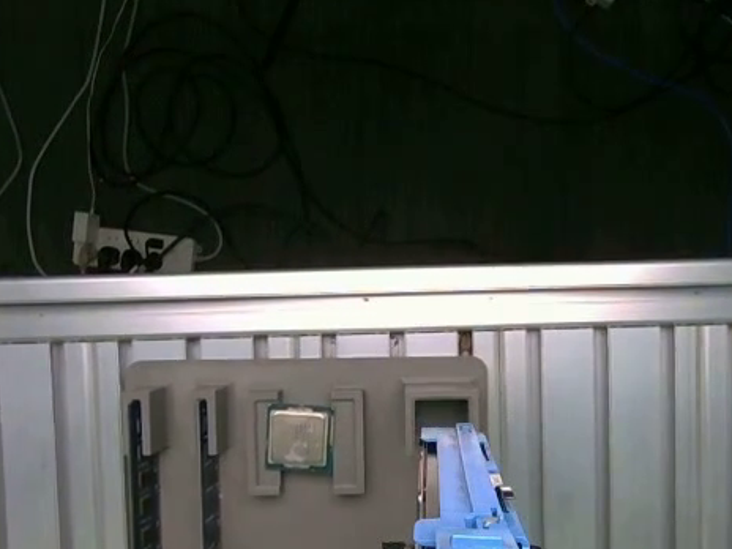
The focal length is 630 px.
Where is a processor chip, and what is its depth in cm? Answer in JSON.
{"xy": [298, 428], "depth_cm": 34.6}
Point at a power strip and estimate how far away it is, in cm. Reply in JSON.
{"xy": [123, 257], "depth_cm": 117.2}
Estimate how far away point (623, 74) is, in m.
1.199
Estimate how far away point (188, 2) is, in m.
1.180
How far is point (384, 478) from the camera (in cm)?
35.8
